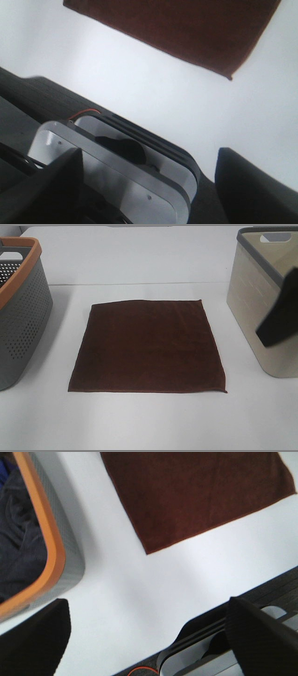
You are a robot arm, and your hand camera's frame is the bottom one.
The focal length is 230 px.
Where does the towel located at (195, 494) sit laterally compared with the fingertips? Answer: That's 10.0 cm right.
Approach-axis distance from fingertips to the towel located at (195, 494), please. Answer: About 36.8 cm along the axis.
